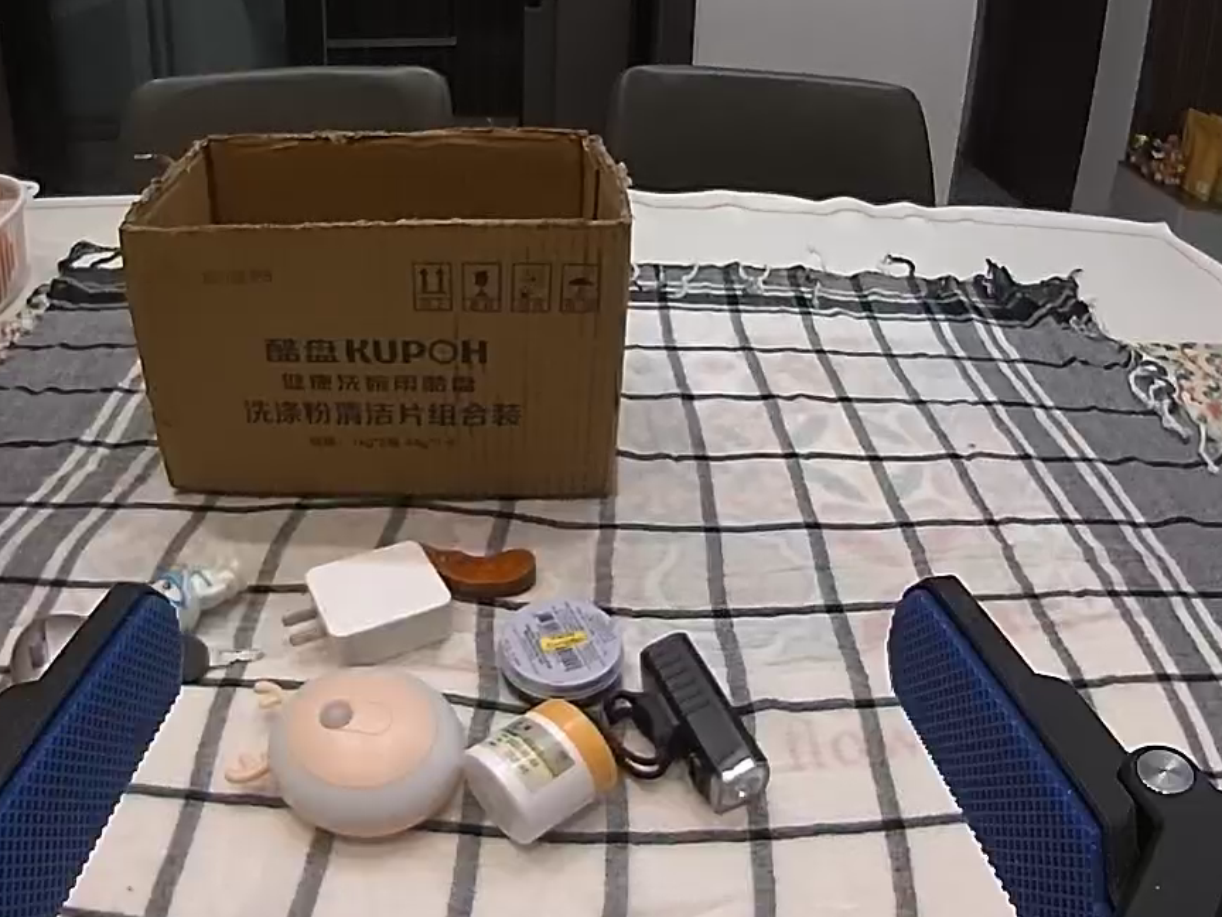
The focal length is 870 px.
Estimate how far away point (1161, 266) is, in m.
0.73
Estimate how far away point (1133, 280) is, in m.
0.70
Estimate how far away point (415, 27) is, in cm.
339.1
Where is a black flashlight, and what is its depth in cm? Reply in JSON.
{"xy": [679, 713], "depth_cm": 29.2}
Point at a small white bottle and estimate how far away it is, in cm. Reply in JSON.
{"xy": [546, 764], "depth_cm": 25.8}
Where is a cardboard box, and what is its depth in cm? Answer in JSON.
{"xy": [350, 312], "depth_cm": 37.2}
